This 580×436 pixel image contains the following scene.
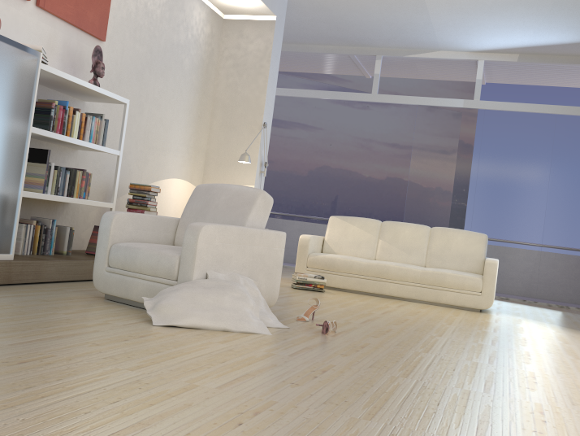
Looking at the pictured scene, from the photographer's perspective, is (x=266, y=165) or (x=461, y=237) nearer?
(x=461, y=237)

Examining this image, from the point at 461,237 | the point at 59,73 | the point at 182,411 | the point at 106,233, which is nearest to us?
the point at 182,411

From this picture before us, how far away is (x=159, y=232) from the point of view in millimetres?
4969

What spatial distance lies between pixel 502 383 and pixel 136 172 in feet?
16.3

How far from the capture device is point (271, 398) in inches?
100

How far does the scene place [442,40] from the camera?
34.0 feet

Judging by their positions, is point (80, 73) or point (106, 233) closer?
point (106, 233)

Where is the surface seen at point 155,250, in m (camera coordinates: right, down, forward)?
(-0.82, 0.20, 4.38)

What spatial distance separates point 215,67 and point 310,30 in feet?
7.16

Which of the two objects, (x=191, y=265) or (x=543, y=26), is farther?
(x=543, y=26)

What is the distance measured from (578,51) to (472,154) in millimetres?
2014

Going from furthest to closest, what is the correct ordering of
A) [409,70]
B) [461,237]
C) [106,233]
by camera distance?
[409,70] > [461,237] > [106,233]

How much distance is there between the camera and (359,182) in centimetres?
1673

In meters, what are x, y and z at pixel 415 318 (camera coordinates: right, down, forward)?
(1.04, 0.83, 6.06)

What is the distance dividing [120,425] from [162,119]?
625 cm

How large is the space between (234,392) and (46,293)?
2.42 meters

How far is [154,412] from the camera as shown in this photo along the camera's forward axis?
217 cm

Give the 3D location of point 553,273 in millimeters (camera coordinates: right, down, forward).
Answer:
(3739, 787, 10357)

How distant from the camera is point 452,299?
7.64 m

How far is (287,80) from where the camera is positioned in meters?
15.9

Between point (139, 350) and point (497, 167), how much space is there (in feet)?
27.9

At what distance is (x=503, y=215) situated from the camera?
10585 millimetres

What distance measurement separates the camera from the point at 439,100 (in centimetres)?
1091
